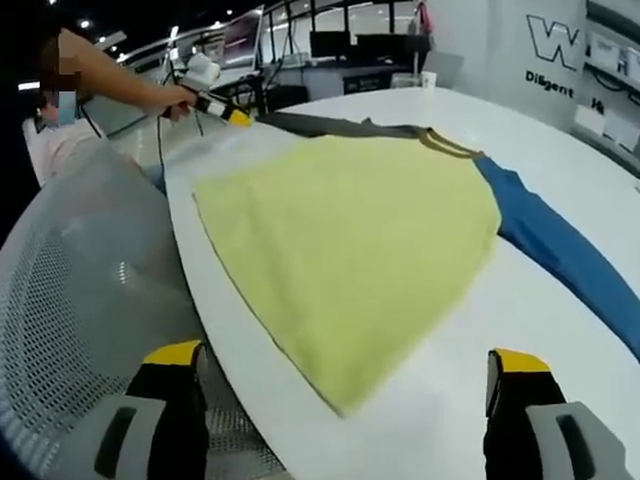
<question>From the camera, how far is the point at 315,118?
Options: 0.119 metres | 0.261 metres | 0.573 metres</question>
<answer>0.573 metres</answer>
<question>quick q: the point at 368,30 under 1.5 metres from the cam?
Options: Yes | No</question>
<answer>No</answer>
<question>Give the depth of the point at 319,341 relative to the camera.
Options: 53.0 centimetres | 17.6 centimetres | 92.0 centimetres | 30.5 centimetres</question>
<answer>17.6 centimetres</answer>
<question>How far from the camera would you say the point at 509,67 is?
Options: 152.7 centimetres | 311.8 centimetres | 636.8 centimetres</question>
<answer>152.7 centimetres</answer>
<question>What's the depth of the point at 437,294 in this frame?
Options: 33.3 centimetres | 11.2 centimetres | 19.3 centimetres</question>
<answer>19.3 centimetres</answer>
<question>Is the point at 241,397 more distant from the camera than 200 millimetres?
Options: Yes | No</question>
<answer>No</answer>
